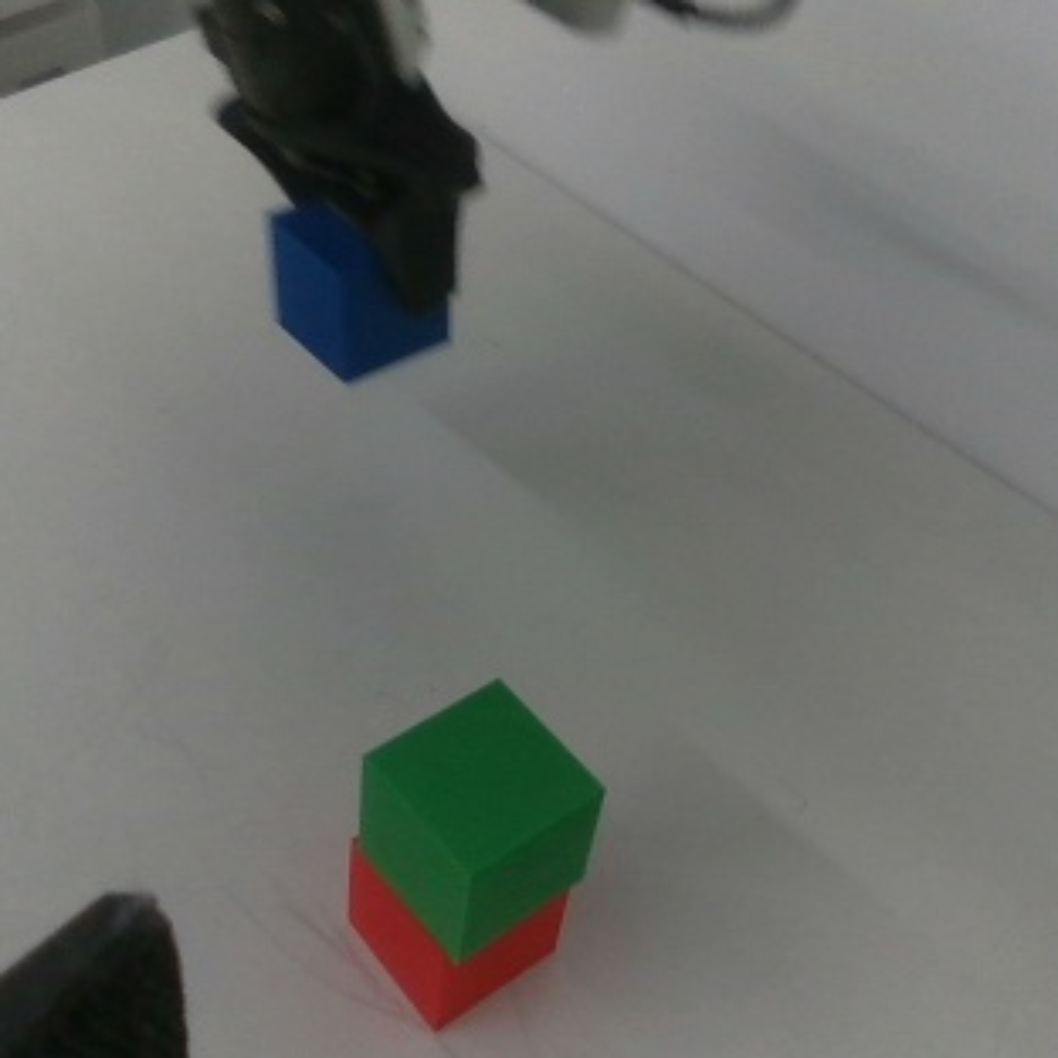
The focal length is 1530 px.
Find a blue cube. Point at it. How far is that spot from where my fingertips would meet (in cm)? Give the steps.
Where the fingertips would meet: at (631, 1011), depth: about 11.9 cm
Blue cube: at (337, 306), depth: about 55.6 cm
Ahead = object depth - fingertip depth = 55.6 - 11.9 = 43.7 cm
Right of the fingertips: about -8.0 cm
Down from the fingertips: about -13.8 cm
Total distance = sqrt(ahead^2 + right^2 + down^2) = sqrt(43.7^2 + (-8.0)^2 + (-13.8)^2) = 46.5 cm
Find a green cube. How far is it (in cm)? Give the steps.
Pixel: (479, 791)
Opposite edges: (387, 876), (566, 754)
Span in pixels = sqrt((566 - 387)^2 + (876 - 754)^2) = 217 px
True span: about 6.5 cm
Depth = focal length * true span / span in pixels = 1530 * 6.5 / 217 = 45.8 cm
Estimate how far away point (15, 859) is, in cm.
50.3
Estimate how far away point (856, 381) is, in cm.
73.1
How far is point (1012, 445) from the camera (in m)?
0.688
